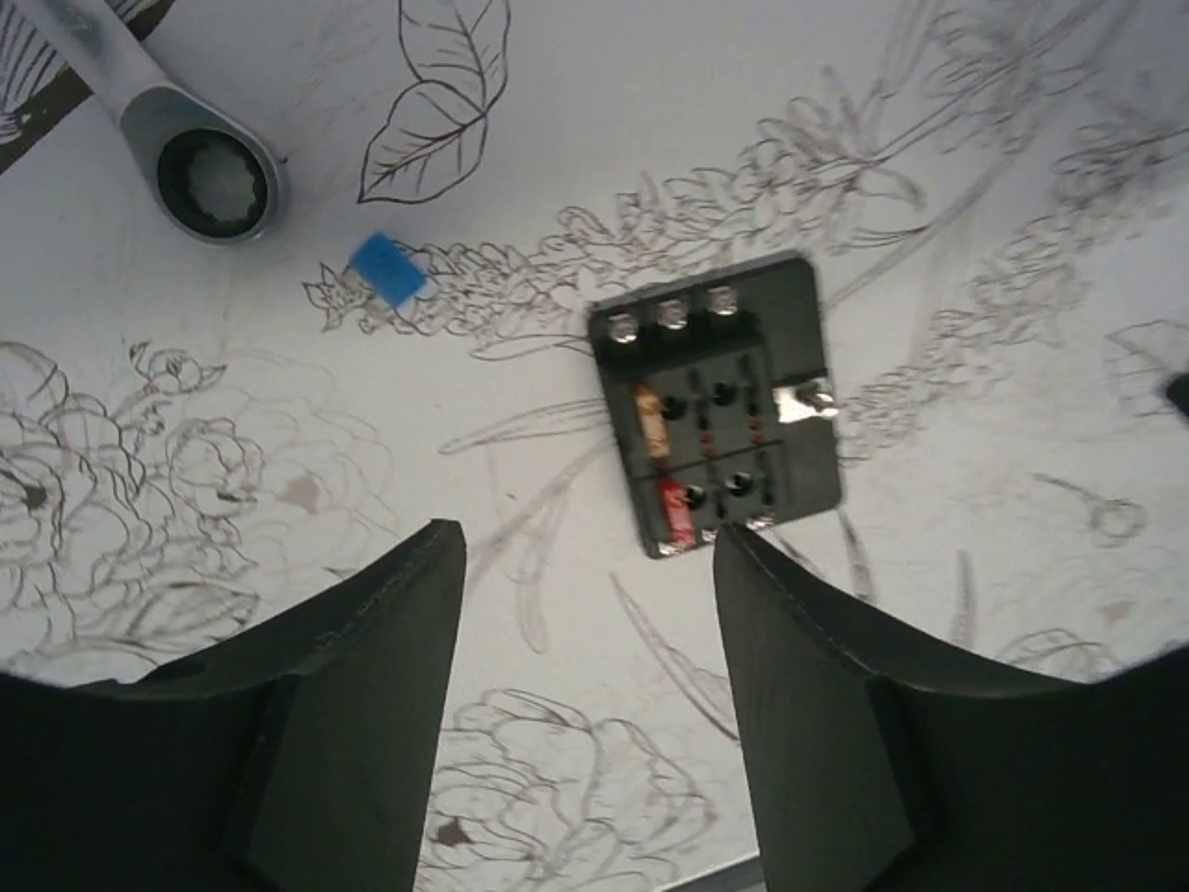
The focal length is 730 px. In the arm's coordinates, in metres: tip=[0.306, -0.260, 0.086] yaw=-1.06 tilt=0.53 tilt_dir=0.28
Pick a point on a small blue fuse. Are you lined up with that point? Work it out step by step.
Small blue fuse: at (389, 270)
Spot straight below the gripper: (540, 412)
Offset right in the image ≈ -0.040 m
Offset up in the image ≈ 0.044 m
Image right, in the arm's axes = (cos(yaw), sin(yaw)) = (cos(-1.06), sin(-1.06)) = (0.489, -0.872)
Image up, in the arm's axes = (-sin(yaw), cos(yaw)) = (0.872, 0.489)
Move = offset right · image right + offset up · image up = -0.040 · (0.489, -0.872) + 0.044 · (0.872, 0.489) = (0.019, 0.056) m
Goal = tip + move = (0.306, -0.260) + (0.019, 0.056) = (0.325, -0.204) m
Distance to move = √(0.019² + 0.056²) = 0.059 m
Lined up (within 0.02 m)? 0.059 ≥ 0.02, so no
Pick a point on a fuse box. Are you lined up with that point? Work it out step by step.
Fuse box: at (716, 406)
Spot straight below the gripper: (540, 412)
Offset right in the image ≈ 0.050 m
Offset up in the image ≈ 0.007 m
Image right, in the arm's axes = (cos(yaw), sin(yaw)) = (cos(-1.06), sin(-1.06)) = (0.489, -0.872)
Image up, in the arm's axes = (-sin(yaw), cos(yaw)) = (0.872, 0.489)
Move = offset right · image right + offset up · image up = 0.050 · (0.489, -0.872) + 0.007 · (0.872, 0.489) = (0.031, -0.040) m
Goal = tip + move = (0.306, -0.260) + (0.031, -0.040) = (0.337, -0.300) m
Distance to move = √(0.031² + (-0.040)²) = 0.051 m
Lined up (within 0.02 m)? 0.051 ≥ 0.02, so no
